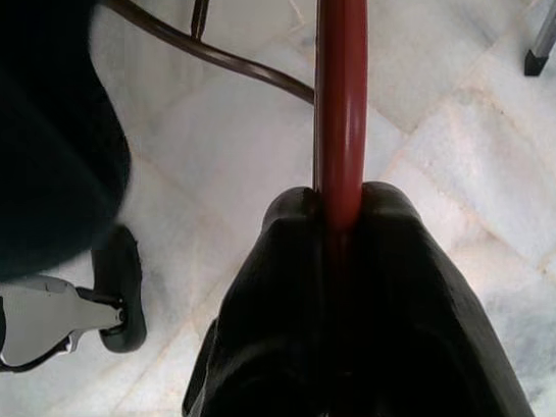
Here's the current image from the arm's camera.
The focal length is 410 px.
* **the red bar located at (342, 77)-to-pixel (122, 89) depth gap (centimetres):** 58
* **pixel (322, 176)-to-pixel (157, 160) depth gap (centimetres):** 57
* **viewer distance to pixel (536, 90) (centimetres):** 61
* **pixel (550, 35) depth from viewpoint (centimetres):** 56
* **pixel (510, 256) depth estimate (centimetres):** 61
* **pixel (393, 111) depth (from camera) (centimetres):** 63
